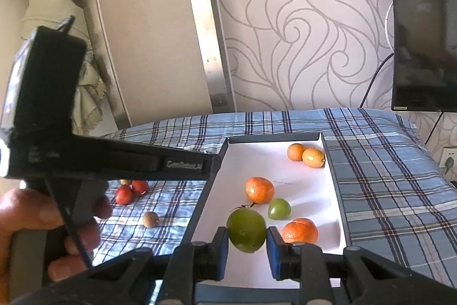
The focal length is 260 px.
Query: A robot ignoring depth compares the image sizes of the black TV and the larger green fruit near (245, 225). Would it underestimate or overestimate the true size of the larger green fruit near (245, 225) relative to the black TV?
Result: Overestimate.
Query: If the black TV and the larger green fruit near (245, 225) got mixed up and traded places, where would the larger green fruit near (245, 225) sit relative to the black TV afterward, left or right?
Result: Right.
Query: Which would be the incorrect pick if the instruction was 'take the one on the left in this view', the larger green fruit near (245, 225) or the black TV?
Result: The black TV.
